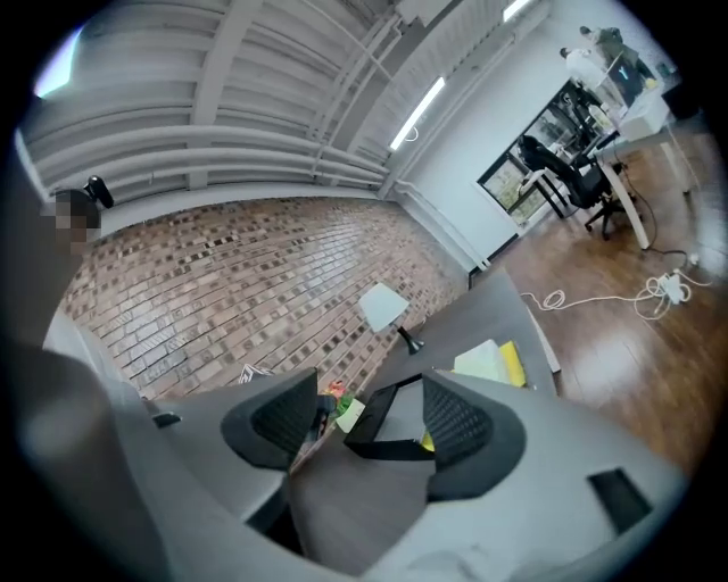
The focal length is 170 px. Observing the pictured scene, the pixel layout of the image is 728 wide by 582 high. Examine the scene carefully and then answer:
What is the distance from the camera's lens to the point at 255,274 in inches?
34.43

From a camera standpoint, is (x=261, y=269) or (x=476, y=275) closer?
(x=261, y=269)

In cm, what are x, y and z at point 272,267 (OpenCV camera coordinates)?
(-56.8, -12.0, 96.7)

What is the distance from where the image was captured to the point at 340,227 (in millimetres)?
1649

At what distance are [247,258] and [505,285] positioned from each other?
1.305 metres

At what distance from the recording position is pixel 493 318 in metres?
0.471

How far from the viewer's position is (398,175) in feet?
8.930

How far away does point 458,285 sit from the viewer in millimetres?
2517

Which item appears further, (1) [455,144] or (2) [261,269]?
(1) [455,144]

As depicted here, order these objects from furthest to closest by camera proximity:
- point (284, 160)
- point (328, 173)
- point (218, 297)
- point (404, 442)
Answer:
1. point (328, 173)
2. point (284, 160)
3. point (218, 297)
4. point (404, 442)

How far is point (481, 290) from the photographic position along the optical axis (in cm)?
70.6

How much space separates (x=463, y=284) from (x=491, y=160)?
235.8 centimetres

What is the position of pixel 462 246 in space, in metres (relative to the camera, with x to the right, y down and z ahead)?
(1.888, -0.800, 3.010)

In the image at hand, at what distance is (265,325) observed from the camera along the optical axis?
75.4cm

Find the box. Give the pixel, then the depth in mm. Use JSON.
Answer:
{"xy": [480, 363], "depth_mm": 265}

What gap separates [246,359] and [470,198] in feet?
12.520

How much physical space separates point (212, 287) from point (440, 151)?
3.894 m

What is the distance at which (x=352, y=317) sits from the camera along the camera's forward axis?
1.072 m
